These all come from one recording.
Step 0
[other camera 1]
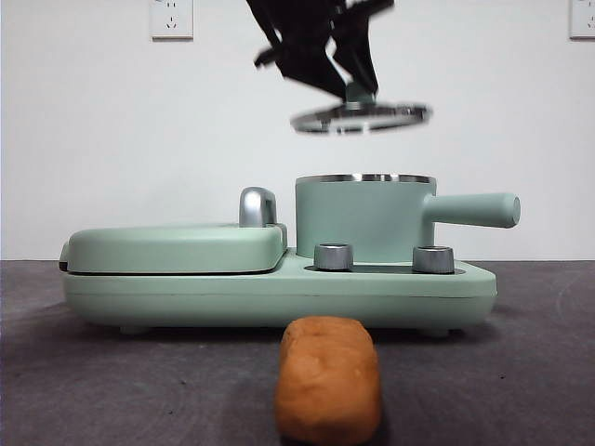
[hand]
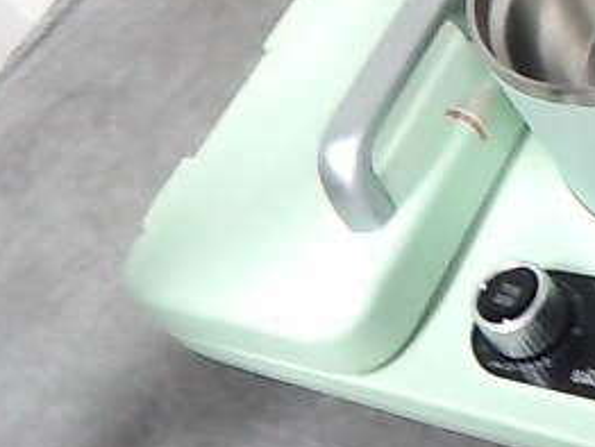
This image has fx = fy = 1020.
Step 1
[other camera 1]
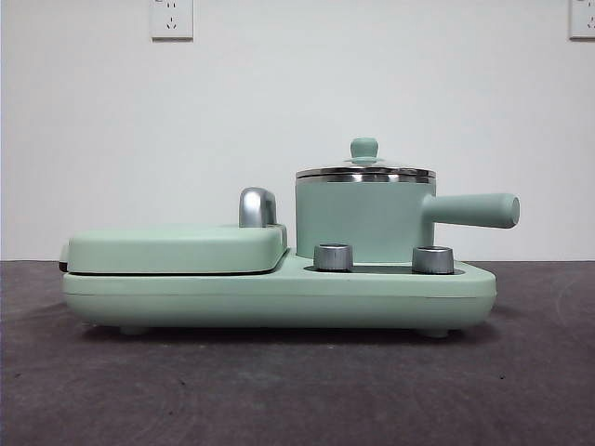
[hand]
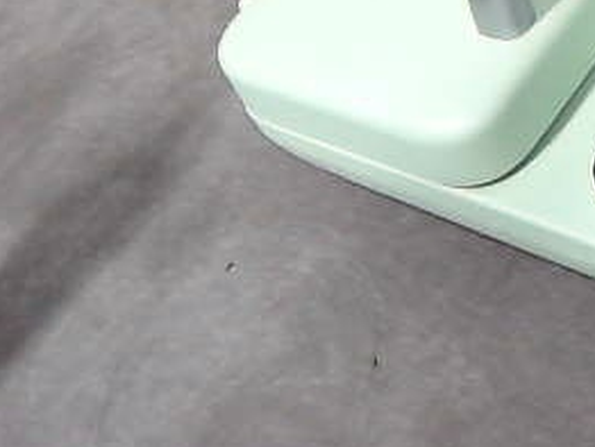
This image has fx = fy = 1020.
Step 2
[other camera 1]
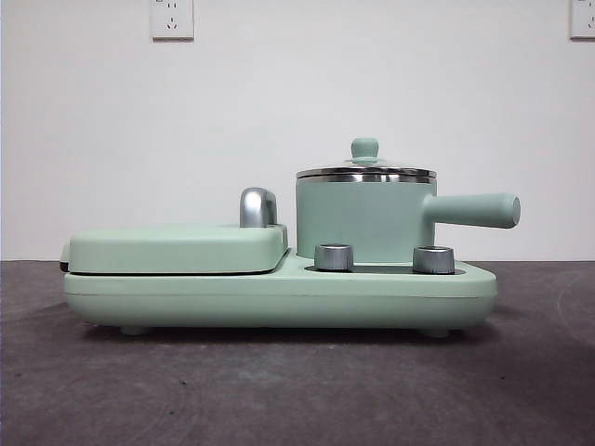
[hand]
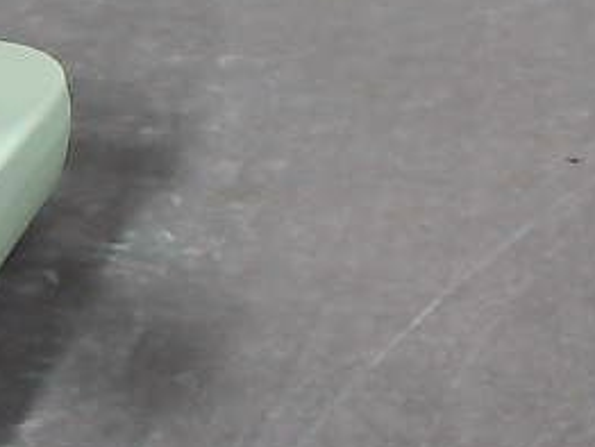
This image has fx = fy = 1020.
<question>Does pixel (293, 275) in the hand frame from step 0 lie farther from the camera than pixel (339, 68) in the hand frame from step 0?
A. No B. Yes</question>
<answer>A</answer>
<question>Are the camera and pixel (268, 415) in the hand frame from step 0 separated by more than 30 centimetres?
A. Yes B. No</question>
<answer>A</answer>
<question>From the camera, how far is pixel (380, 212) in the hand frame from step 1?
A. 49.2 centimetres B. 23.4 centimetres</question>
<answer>A</answer>
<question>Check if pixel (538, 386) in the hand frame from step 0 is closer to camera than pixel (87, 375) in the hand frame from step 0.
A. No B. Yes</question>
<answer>B</answer>
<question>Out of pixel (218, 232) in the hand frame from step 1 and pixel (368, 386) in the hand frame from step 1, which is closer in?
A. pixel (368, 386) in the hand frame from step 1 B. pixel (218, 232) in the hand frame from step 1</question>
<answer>A</answer>
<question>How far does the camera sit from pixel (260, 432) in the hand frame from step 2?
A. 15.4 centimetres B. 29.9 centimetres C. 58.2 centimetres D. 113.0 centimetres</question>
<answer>B</answer>
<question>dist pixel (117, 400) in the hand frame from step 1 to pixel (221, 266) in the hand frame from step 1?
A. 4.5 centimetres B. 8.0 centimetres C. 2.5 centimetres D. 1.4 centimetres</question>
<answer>B</answer>
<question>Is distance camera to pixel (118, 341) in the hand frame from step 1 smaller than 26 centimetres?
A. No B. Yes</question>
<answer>A</answer>
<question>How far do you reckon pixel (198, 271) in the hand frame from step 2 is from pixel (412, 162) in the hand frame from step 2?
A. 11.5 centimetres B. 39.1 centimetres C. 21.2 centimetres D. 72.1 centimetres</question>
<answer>A</answer>
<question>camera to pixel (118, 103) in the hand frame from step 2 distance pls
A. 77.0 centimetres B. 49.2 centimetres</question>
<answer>B</answer>
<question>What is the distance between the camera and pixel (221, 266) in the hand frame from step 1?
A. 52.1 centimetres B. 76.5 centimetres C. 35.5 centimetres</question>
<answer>A</answer>
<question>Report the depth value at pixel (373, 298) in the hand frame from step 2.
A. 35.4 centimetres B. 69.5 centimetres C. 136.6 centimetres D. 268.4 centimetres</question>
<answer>A</answer>
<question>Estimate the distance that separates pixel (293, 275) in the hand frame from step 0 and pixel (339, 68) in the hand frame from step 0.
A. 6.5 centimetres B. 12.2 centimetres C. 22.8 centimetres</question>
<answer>B</answer>
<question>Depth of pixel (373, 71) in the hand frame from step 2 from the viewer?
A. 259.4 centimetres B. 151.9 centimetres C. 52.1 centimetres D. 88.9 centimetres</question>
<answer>C</answer>
